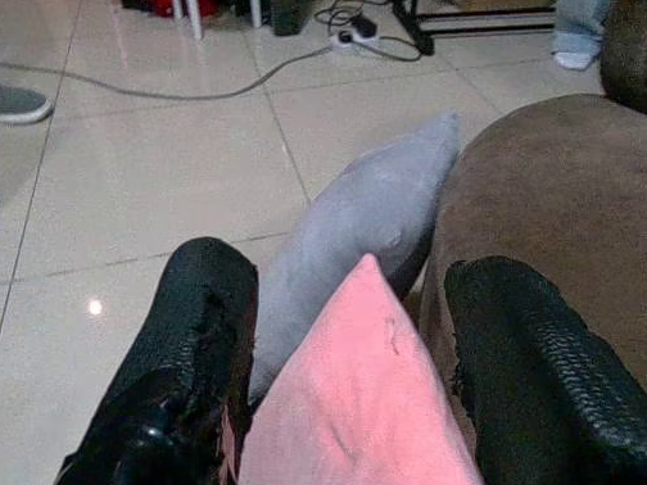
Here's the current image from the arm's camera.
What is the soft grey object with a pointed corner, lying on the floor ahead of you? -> It looks like a grey cushion.
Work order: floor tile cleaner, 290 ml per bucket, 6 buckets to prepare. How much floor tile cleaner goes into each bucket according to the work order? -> The work order calls for 290 ml of floor tile cleaner per bucket.
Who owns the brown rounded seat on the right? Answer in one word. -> Unknown
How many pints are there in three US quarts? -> There are six US pints in three US quarts.
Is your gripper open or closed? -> Your gripper is open, with its two fingers spread apart.
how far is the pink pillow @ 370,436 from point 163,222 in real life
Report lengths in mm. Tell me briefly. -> A string stretched from point 163,222 to the pink pillow @ 370,436 would measure 765 mm.
